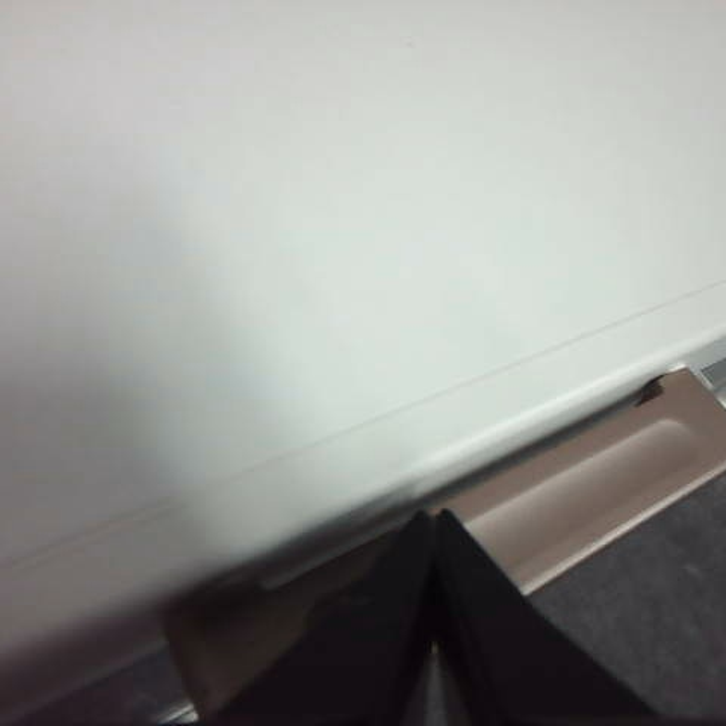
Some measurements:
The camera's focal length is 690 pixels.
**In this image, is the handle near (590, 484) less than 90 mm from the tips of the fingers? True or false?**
true

